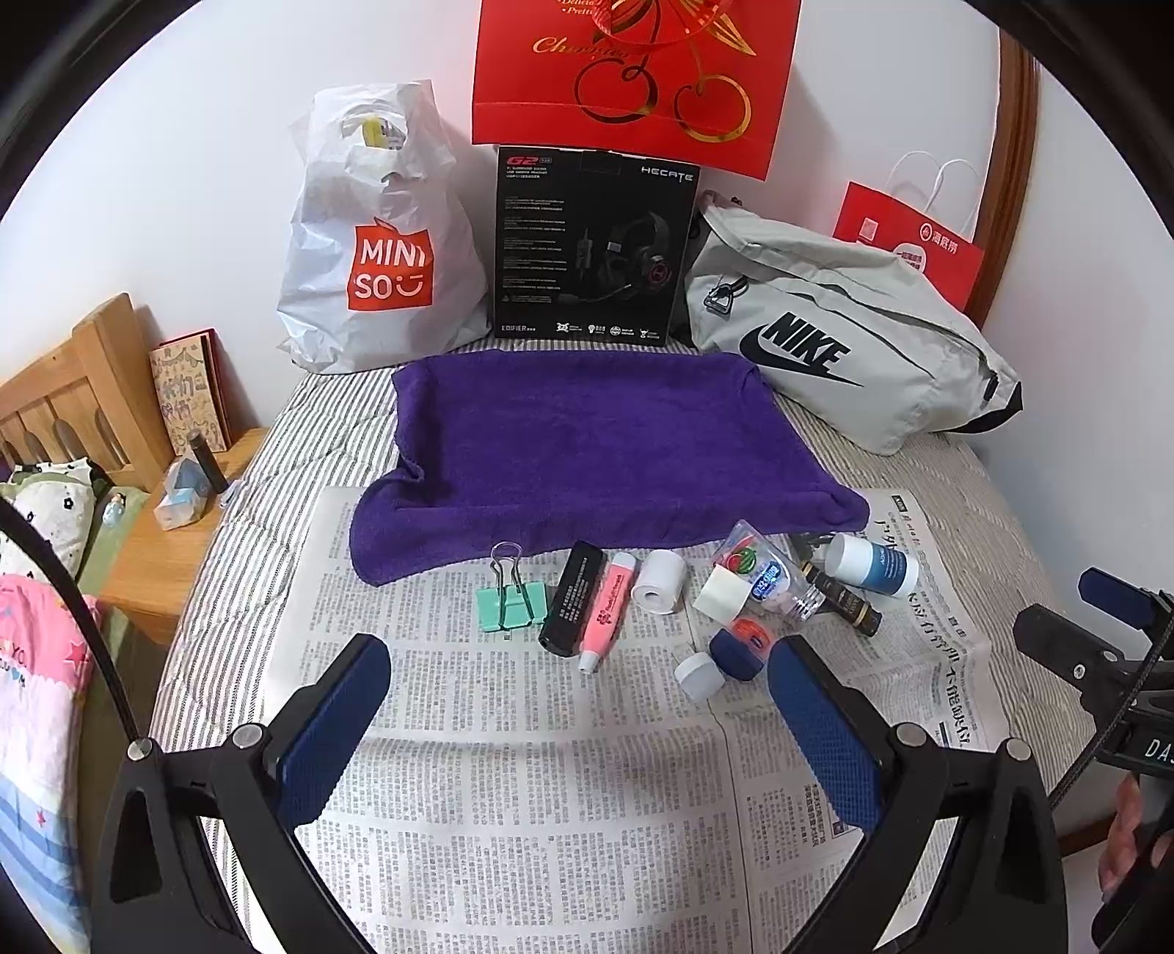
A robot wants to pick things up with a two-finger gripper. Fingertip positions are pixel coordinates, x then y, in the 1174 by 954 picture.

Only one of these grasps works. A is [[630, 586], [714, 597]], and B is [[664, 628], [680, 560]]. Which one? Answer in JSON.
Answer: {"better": "B", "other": "blocked"}

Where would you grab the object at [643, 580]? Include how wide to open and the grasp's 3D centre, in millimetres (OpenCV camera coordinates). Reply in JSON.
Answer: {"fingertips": [[603, 618], [699, 560]], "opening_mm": 85, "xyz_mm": [49, 51, 289]}

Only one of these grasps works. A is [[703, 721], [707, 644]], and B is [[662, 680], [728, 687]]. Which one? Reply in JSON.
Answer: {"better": "B", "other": "blocked"}

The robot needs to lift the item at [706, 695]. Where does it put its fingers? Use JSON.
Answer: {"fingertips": [[666, 640], [732, 718]]}

